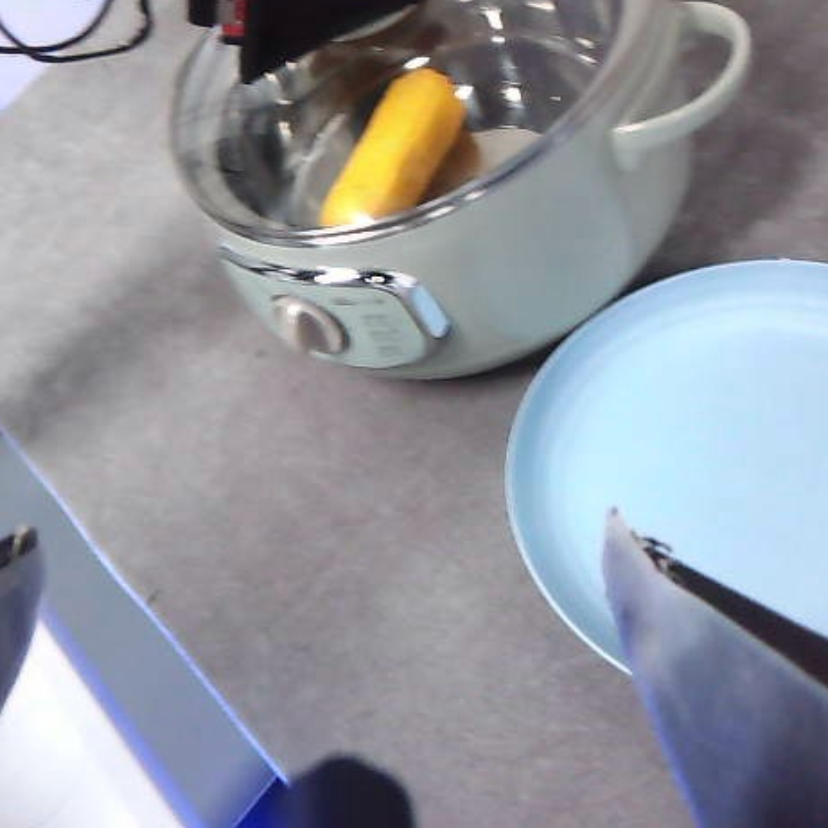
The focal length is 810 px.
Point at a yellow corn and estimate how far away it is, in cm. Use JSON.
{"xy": [392, 146], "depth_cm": 41.7}
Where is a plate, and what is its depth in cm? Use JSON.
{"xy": [730, 433], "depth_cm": 35.8}
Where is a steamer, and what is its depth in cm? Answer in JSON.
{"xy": [460, 272], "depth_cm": 34.3}
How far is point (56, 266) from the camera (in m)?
0.639
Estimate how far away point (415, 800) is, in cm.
34.5
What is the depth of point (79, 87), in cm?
76.2
